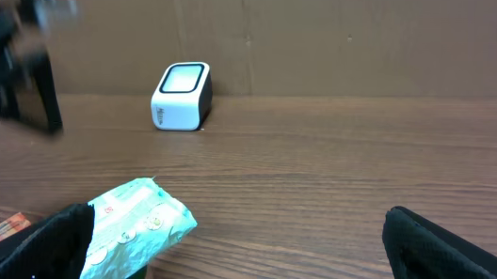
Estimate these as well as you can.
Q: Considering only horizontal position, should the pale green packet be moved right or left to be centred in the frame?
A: right
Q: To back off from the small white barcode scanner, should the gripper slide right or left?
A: right
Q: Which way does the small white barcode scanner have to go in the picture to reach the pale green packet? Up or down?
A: down
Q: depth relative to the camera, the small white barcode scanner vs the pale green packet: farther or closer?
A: farther
